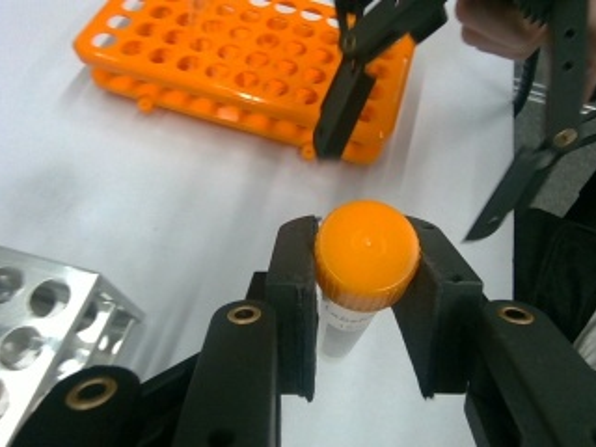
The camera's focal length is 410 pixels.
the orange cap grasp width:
2.3cm
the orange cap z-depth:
8.9cm
